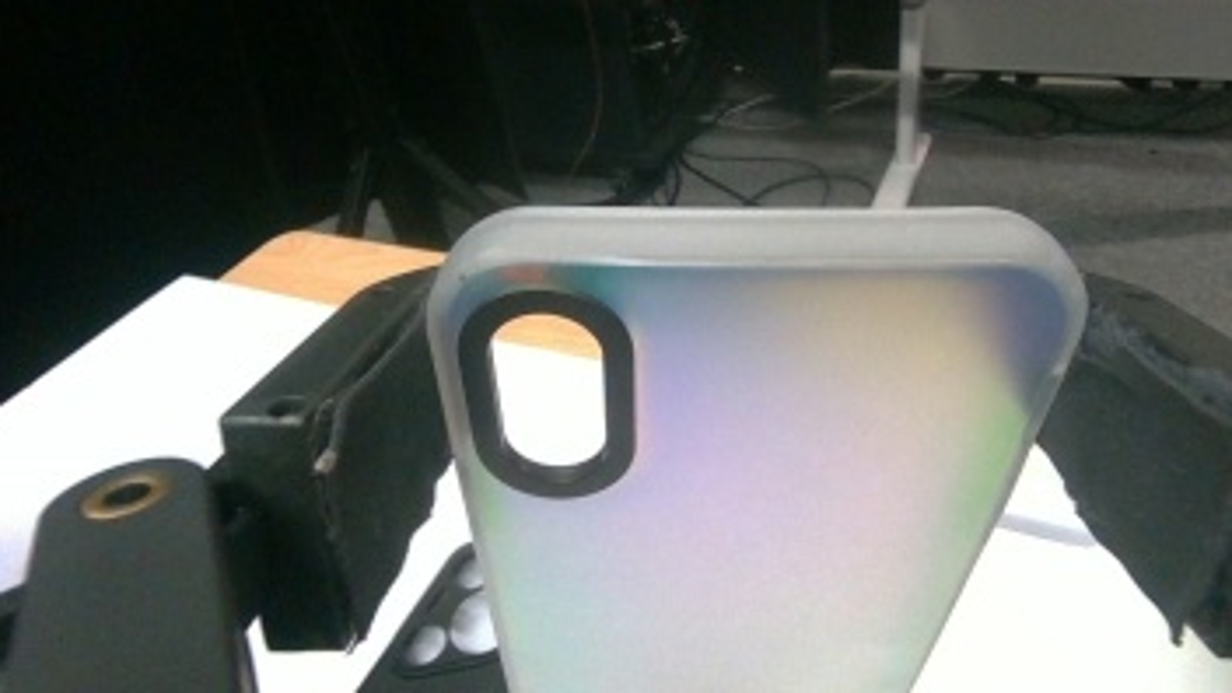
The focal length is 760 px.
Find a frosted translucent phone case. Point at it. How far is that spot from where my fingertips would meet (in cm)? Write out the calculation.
Where the fingertips would meet: pixel (727, 315), depth ≈ 11.2 cm
Frosted translucent phone case: pixel (736, 561), depth ≈ 8.9 cm
Ahead = object depth - fingertip depth = 8.9 - 11.2 = -2.3 cm
Right of the fingertips ≈ -0.1 cm
Down from the fingertips ≈ 2.7 cm
Straight-line distance = √(ahead² + right² + down²) = √((-2.3)² + (-0.1)² + 2.7²) = 3.5 cm
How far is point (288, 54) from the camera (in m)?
1.407
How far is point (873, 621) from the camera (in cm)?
9.6
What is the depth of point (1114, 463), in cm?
8.1
